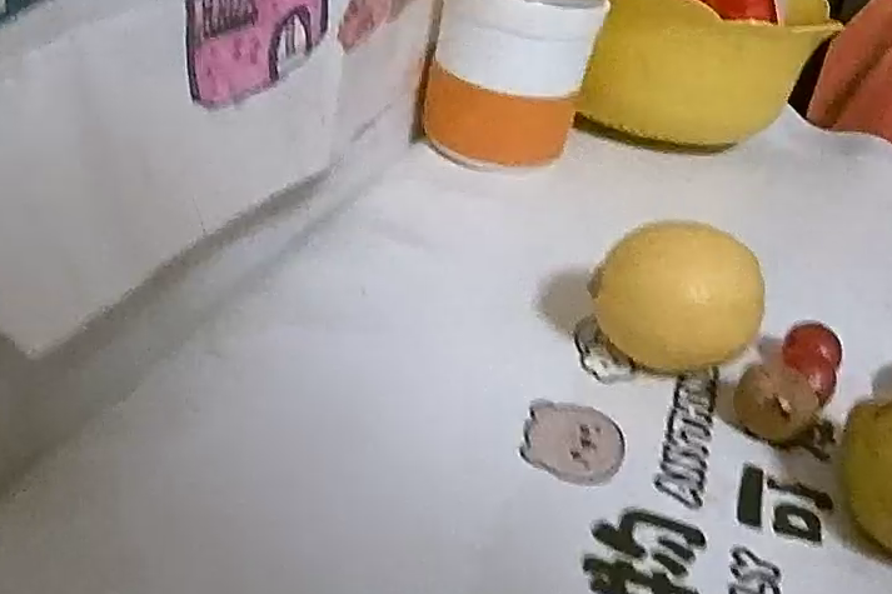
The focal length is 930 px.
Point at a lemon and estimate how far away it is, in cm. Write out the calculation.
Location: (679, 294)
Edge pixels: (594, 298), (763, 298)
Size in pixels = 763 - 594 = 169 px
Real size ≈ 6.0 cm
Depth = focal length · real size / size in pixels = 930 · 6.0 / 169 = 33.0 cm
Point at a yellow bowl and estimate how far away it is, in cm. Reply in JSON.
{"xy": [679, 74], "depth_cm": 48.8}
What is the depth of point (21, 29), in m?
0.175
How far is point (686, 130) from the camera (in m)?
0.525
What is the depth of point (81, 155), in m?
0.207
